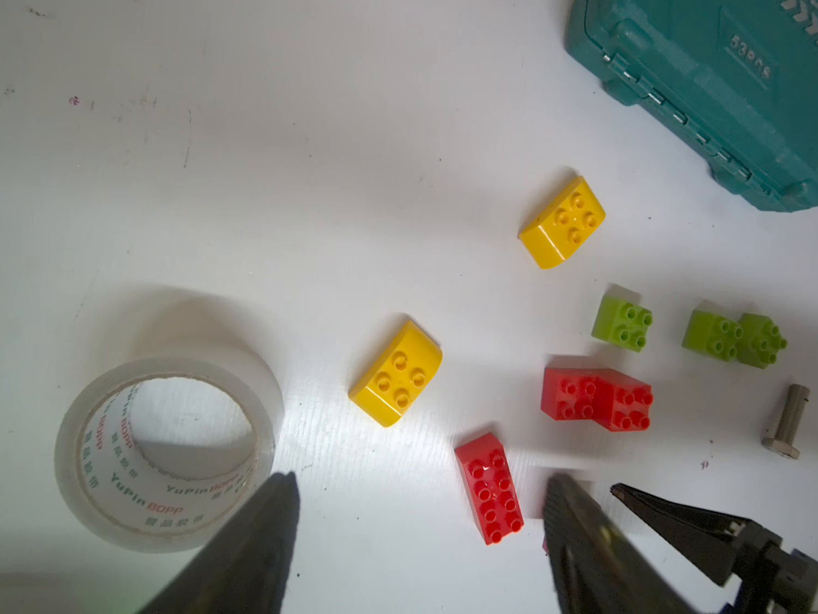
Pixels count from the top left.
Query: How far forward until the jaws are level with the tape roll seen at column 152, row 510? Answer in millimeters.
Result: 58 mm.
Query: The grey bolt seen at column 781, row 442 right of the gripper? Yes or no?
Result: yes
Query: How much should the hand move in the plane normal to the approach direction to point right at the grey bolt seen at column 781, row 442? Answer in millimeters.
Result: Move the gripper 330 mm to the right and 183 mm down.
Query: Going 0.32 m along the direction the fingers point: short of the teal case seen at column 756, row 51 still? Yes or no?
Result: no
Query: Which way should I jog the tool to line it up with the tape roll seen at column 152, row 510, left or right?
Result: My answer: left.
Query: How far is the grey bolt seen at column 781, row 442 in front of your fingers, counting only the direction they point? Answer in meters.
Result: Close to 0.176 m.
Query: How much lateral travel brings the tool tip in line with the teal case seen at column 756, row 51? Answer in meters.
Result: Close to 0.219 m to the right.
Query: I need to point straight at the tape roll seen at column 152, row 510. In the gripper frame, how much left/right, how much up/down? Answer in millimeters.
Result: The sideways and vertical offset from the gripper's axis to the tape roll seen at column 152, row 510 is 141 mm to the left and 96 mm down.
